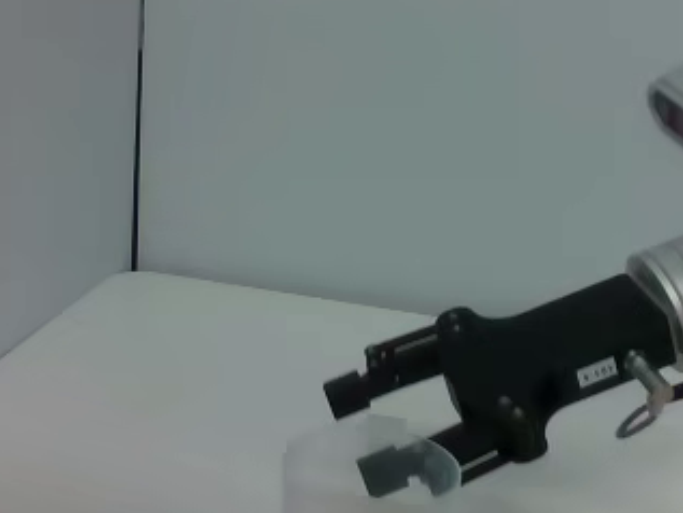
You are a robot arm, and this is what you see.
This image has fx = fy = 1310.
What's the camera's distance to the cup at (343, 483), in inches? 21.5 in
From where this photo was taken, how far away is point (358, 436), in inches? 21.8 in
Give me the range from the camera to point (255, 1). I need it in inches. 33.9 in
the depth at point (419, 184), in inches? 34.3 in
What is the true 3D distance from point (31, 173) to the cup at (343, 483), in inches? 12.7 in
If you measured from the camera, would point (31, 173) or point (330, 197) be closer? Point (31, 173)
